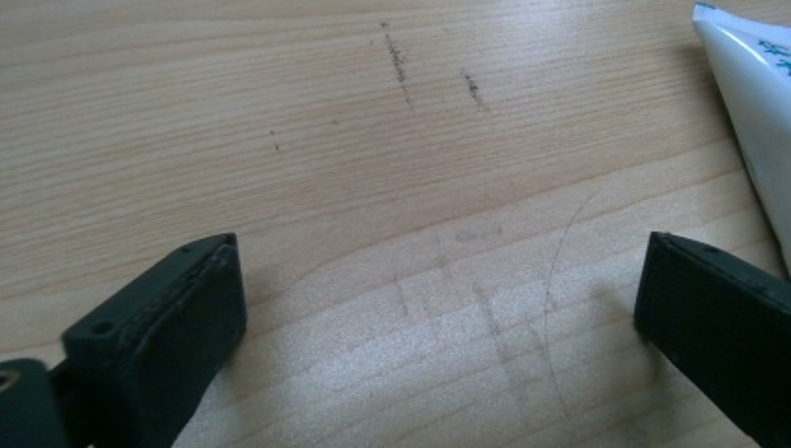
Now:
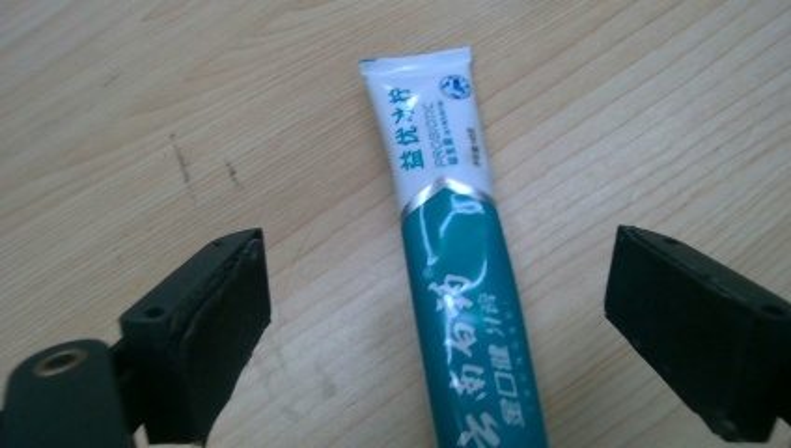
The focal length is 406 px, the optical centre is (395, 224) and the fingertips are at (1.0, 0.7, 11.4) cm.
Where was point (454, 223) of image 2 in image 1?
out of view
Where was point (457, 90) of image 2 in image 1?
out of view
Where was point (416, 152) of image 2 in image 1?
out of view
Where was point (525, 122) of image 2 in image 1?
out of view
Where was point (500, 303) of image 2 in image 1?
out of view
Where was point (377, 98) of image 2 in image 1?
[729, 48]
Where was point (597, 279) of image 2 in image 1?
out of view
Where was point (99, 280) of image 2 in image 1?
[240, 168]
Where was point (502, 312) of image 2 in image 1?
out of view
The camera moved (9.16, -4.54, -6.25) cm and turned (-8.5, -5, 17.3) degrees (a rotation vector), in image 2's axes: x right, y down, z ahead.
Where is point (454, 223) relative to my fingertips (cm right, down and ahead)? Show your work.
Match in image 1: out of view, so can't triangulate
Estimated depth ≈ 13.2 cm
Right of the camera = (x - centre x) * depth / focal length = (454 - 395) * 13.2 / 406 = 1.9 cm
Down from the camera = (y - centre y) * depth / focal length = (223 - 224) * 13.2 / 406 = 0.0 cm
From the fingertips = (right, down, depth) - fingertips = (1.9, 0.0, 13.2) - (1.0, 0.7, 11.4) = (0.9, -0.7, 1.8) cm
Would closing now pinch that exact spot? no
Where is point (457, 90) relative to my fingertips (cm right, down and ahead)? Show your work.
Match in image 1: out of view, so can't triangulate
Estimated depth ≈ 15.7 cm
Right of the camera = (x - centre x) * depth / focal length = (457 - 395) * 15.7 / 406 = 2.4 cm
Down from the camera = (y - centre y) * depth / focal length = (90 - 224) * 15.7 / 406 = -5.2 cm
From the fingertips = (right, down, depth) - fingertips = (2.4, -5.2, 15.7) - (1.0, 0.7, 11.4) = (1.4, -5.9, 4.3) cm
Would closing now pinch that exact spot? no
